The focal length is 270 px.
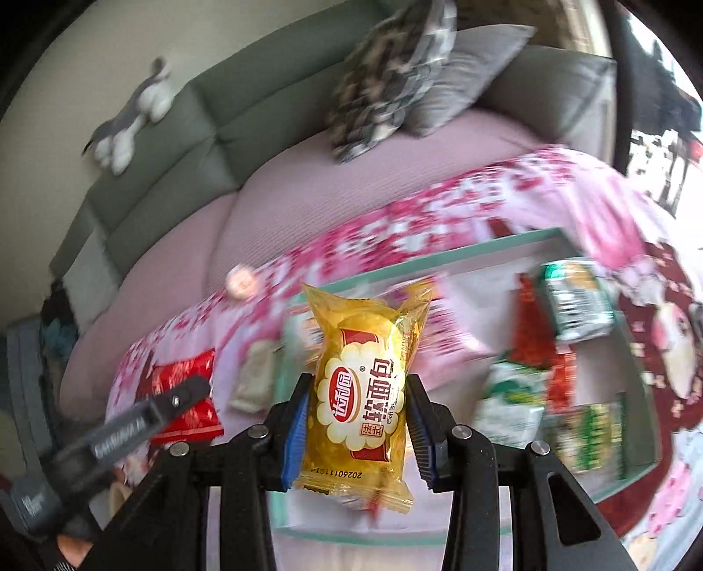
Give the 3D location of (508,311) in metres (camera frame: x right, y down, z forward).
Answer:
(0.133, 0.002, 0.211)

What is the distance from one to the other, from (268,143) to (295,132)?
10.0cm

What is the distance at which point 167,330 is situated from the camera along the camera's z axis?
422mm

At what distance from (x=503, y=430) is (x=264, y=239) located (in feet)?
1.45

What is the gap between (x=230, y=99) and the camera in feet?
2.13

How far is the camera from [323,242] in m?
0.37

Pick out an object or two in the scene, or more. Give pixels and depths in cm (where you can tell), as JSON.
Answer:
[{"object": "yellow bread packet", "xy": [363, 395], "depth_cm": 9.7}, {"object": "green-rimmed tray", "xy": [440, 259], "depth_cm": 24.4}, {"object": "green-and-white packet", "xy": [574, 301], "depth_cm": 15.0}, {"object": "plush toy", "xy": [132, 119]}]

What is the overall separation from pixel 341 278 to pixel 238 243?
11.27 inches

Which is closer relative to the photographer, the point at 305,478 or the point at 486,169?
the point at 305,478

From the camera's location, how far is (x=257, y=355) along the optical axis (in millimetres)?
270

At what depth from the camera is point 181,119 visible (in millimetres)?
650

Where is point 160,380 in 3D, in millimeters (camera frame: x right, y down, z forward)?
(-138, 50, 149)

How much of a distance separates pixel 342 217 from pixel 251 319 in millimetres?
201

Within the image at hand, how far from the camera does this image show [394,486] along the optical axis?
3.82 inches

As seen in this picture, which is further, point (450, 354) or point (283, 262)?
point (283, 262)

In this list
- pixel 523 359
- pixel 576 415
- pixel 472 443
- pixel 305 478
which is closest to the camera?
pixel 472 443

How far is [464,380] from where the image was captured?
19.5cm

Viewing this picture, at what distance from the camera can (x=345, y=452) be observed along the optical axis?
0.09m
